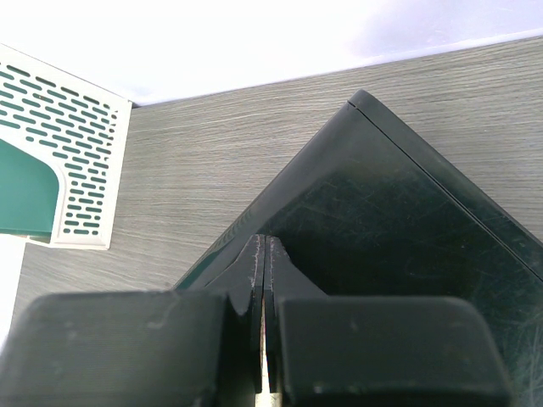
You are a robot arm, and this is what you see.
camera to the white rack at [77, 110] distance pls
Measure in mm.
473 millimeters.
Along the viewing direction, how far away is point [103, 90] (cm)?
50.0 centimeters.
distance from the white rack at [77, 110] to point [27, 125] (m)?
0.067 meters.
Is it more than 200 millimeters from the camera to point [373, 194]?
No.
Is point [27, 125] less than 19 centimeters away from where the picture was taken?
No.
